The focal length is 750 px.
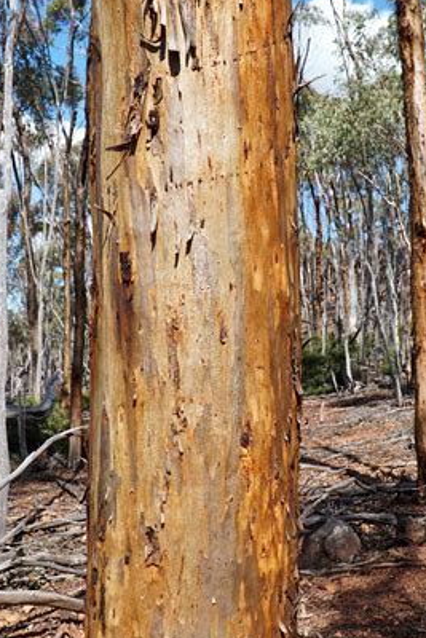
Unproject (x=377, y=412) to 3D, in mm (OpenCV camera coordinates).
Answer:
(2334, 1329, 10462)

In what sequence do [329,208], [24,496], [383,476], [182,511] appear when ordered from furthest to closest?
1. [329,208]
2. [24,496]
3. [383,476]
4. [182,511]

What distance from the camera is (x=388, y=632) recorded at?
143 inches

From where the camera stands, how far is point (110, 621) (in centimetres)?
105

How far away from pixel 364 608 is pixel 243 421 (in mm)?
3362

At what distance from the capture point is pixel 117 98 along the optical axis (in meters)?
1.11

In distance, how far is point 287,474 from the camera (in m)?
1.10

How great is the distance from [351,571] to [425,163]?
3100 millimetres

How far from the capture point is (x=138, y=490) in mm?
1043

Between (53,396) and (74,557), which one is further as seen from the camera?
(53,396)

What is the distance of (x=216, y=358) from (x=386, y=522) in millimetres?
4618

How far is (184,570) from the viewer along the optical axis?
3.31 ft

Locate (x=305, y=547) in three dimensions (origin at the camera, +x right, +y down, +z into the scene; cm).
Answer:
(62, 154, 491)

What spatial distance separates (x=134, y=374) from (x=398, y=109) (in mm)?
14873

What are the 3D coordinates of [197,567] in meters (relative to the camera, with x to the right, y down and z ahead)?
(-0.02, 0.34, 1.01)

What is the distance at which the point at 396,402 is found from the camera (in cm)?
1116

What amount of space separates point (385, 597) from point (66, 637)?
1.77m

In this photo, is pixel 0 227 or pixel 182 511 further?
pixel 0 227

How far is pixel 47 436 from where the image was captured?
35.4 feet

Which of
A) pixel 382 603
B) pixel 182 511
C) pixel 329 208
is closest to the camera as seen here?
pixel 182 511

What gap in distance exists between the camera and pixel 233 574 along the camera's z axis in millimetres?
1014

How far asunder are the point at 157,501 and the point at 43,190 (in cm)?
2127

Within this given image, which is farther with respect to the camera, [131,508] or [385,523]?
[385,523]
